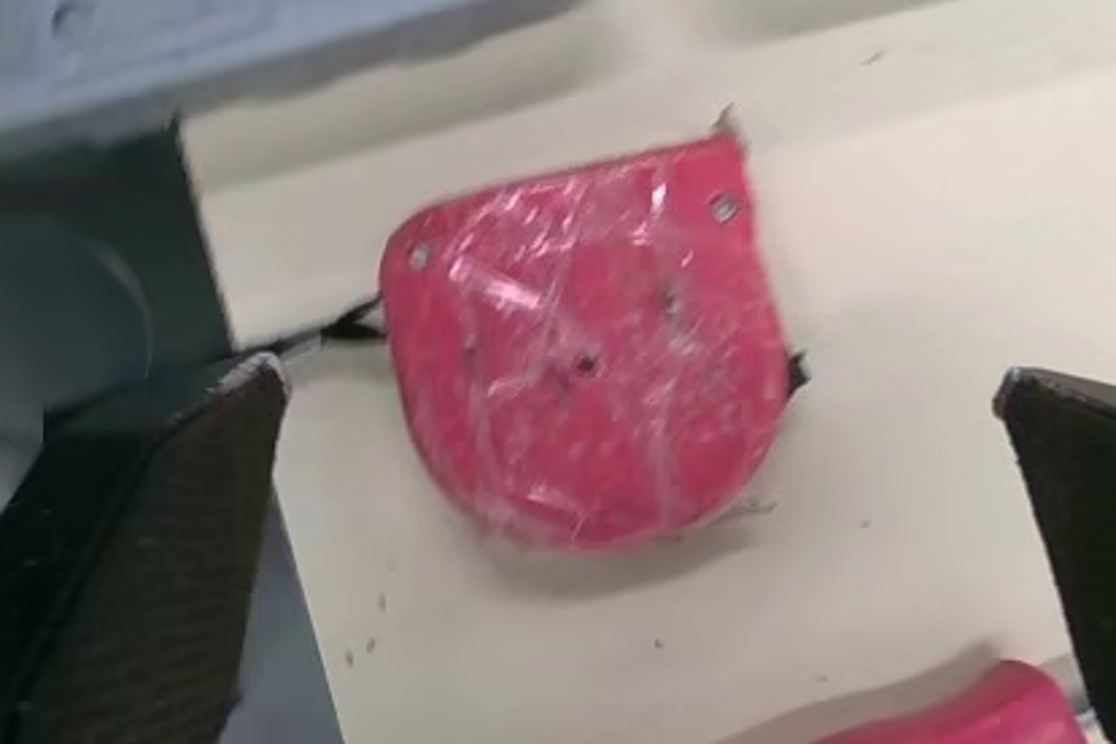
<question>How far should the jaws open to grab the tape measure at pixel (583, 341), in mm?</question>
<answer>Best guess: 55 millimetres.</answer>
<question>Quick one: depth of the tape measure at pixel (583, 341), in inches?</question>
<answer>Roughly 5.8 inches.</answer>
